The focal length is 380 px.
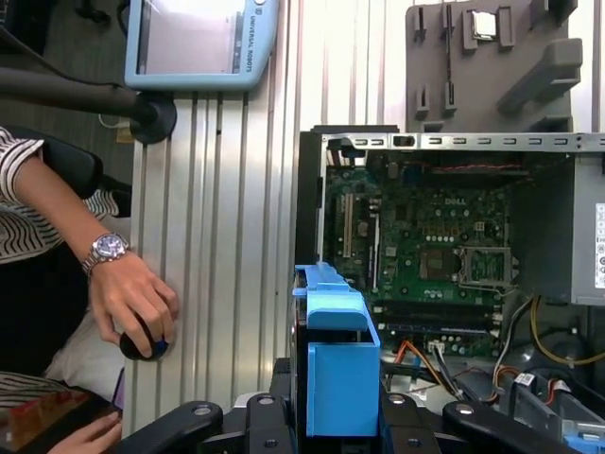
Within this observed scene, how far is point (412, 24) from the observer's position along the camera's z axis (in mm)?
519

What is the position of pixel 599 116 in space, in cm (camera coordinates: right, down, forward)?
(39.5, -15.1, 48.9)

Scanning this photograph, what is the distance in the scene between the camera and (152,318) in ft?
1.647

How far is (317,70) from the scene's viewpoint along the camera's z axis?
0.549 metres

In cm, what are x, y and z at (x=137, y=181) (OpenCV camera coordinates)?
(-25.6, -7.9, 58.6)

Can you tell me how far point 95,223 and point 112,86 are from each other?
8.05 inches

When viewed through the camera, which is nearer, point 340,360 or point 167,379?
point 340,360

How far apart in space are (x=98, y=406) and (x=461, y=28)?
1033 mm

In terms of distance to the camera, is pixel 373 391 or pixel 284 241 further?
pixel 284 241

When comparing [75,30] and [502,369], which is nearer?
[502,369]

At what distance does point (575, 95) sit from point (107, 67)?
1.678 m

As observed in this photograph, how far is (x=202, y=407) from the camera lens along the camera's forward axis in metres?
0.110

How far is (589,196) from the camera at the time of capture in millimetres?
342

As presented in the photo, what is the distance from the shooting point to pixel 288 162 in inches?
21.72

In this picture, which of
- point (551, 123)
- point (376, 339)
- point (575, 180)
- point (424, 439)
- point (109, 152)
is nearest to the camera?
point (424, 439)

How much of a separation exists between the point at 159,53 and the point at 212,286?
357 millimetres

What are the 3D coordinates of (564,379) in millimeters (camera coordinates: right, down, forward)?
(316, 177, 443)

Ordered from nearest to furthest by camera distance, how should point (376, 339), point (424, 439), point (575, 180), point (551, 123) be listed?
1. point (424, 439)
2. point (376, 339)
3. point (575, 180)
4. point (551, 123)

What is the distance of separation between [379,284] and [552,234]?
20.8cm

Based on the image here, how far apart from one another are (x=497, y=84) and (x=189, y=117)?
0.445 meters

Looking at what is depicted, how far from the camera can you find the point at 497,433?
0.098 metres

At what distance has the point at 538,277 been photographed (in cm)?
40.6

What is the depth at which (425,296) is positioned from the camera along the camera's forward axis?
0.496 m
